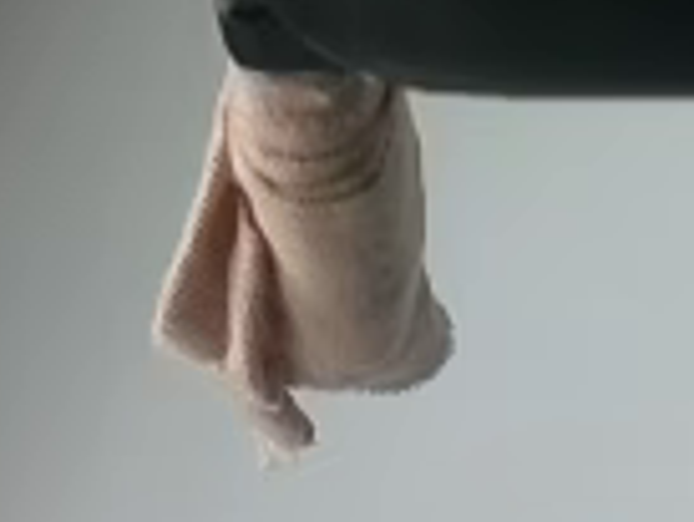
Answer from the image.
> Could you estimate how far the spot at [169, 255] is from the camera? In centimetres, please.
about 144.8 centimetres
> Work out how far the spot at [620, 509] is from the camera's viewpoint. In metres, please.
about 1.092 metres
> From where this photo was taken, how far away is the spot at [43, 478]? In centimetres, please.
about 139.9 centimetres
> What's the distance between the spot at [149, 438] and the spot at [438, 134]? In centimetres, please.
about 36.1 centimetres
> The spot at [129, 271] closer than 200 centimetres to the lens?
yes
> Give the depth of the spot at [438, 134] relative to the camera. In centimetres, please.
about 133.8 centimetres
